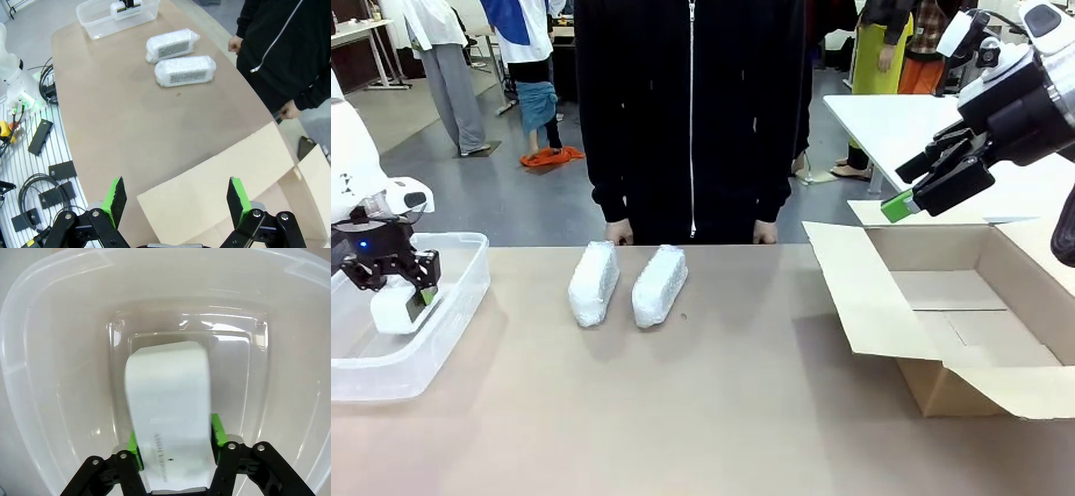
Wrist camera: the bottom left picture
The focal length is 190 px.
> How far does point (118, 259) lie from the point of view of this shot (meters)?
The depth is 0.145 m.
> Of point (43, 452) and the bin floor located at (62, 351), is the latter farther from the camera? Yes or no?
no
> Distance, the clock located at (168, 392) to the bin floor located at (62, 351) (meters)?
Looks like 0.136 m.
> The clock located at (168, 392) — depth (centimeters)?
9.8 cm.
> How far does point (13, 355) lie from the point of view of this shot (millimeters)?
180 mm.
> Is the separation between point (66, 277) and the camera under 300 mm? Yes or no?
yes
